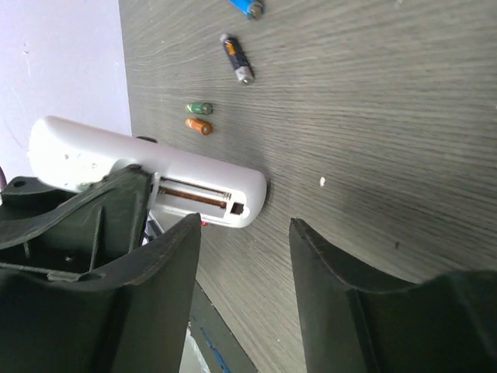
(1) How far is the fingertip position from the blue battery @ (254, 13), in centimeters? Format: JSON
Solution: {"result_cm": 12.3}
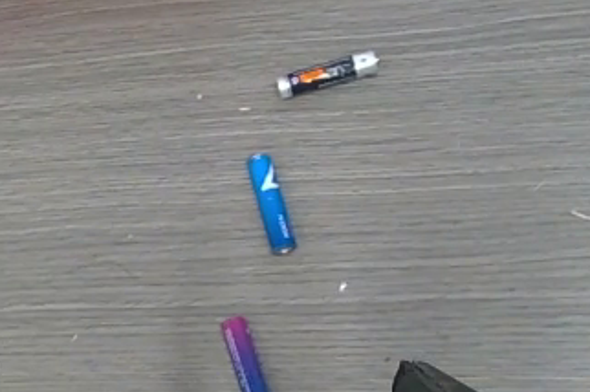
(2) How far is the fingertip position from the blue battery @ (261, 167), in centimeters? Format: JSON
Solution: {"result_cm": 16.1}
